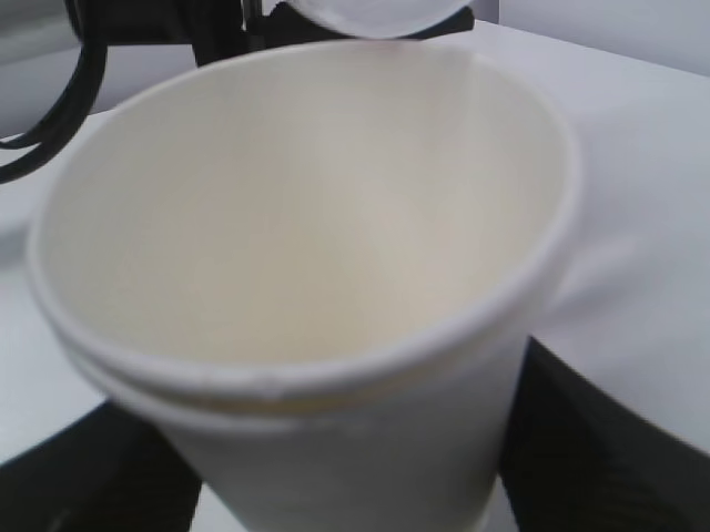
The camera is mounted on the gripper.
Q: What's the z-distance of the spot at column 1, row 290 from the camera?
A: The spot at column 1, row 290 sits 0.338 m from the camera.
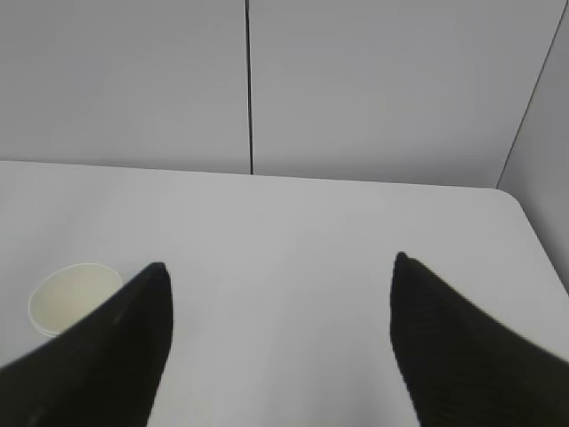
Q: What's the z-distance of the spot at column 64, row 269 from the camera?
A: The spot at column 64, row 269 sits 0.385 m from the camera.
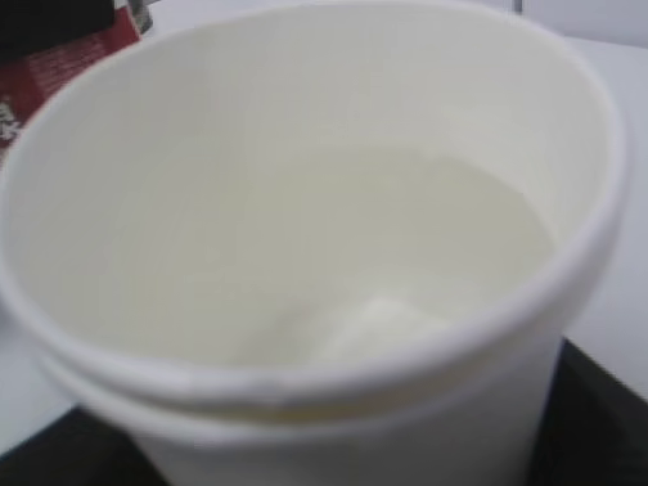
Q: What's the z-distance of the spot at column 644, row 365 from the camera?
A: The spot at column 644, row 365 sits 0.196 m from the camera.
